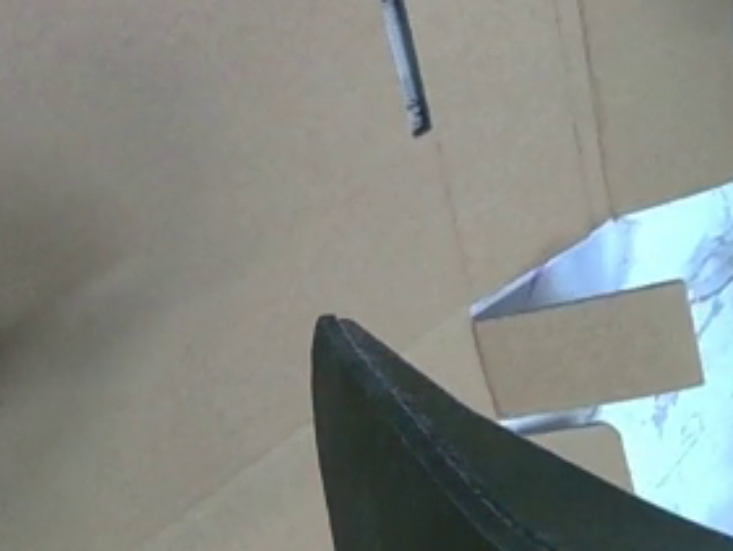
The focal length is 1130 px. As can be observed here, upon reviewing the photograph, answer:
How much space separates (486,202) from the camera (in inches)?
8.94

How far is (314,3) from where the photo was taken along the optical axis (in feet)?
0.617

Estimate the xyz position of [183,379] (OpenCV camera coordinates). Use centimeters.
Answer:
(-3.1, 1.8, 19.1)

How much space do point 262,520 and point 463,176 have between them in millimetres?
75

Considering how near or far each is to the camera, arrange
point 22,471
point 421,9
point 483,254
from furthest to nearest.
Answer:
1. point 483,254
2. point 421,9
3. point 22,471

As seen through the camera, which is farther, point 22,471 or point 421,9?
point 421,9

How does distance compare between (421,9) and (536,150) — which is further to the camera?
(536,150)

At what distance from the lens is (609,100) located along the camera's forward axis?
0.241 m

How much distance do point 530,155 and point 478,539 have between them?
0.155 metres

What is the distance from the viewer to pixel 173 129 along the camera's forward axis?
177mm

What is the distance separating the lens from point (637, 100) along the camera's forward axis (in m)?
0.245

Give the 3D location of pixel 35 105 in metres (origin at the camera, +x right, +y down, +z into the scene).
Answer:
(-0.049, -0.025, 0.160)

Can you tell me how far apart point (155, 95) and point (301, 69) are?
28mm

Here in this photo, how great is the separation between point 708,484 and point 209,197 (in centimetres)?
17.6

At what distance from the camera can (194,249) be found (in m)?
0.186

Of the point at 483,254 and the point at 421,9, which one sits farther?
the point at 483,254

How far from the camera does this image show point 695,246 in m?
0.277

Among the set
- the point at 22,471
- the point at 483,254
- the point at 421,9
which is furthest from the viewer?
the point at 483,254

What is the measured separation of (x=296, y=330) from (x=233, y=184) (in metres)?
0.032

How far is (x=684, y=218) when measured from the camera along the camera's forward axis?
272mm

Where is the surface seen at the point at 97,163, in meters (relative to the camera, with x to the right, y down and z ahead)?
(-0.041, -0.017, 0.169)

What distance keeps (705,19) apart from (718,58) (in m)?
0.010

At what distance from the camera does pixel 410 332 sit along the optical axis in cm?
22.4
